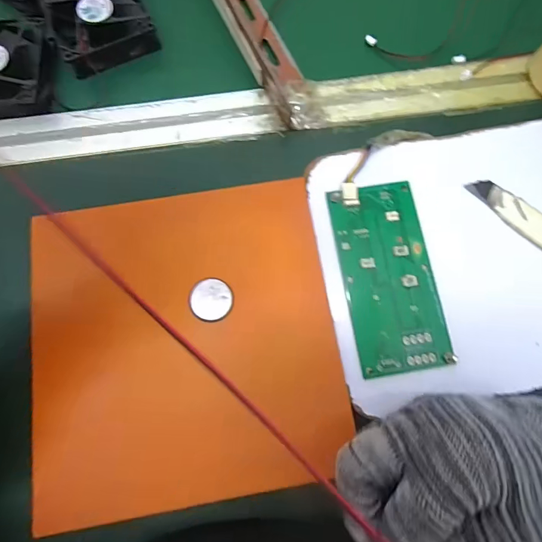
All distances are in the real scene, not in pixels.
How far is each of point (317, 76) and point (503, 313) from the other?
24.1 centimetres

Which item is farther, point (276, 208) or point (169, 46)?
point (169, 46)

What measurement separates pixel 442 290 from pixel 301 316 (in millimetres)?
104

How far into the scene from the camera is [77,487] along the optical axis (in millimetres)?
269

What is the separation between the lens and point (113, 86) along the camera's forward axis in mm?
358

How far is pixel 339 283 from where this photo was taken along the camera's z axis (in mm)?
291

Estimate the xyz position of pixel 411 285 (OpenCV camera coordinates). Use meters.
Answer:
(0.099, 0.009, 0.285)

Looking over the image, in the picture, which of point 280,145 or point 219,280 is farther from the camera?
point 280,145

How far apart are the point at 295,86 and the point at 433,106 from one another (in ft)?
0.395

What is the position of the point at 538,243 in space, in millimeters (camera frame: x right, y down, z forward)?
(198, -21, 297)

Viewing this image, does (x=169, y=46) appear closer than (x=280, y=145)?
No

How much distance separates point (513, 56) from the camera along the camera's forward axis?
0.339 metres

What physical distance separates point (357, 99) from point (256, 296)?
0.192m

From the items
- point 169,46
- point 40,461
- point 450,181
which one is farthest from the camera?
point 169,46

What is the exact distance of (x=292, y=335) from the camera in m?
0.279

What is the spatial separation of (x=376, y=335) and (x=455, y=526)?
12.5cm

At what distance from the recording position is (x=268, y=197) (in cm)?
30.1

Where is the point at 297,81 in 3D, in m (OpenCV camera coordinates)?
(0.023, -0.164, 0.331)

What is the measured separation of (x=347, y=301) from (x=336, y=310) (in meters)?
0.010

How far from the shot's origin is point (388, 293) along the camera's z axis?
289 millimetres

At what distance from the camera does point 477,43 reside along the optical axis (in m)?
0.347

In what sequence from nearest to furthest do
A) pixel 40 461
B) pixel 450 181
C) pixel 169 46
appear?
pixel 40 461 → pixel 450 181 → pixel 169 46

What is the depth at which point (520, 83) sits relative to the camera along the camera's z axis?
0.339m
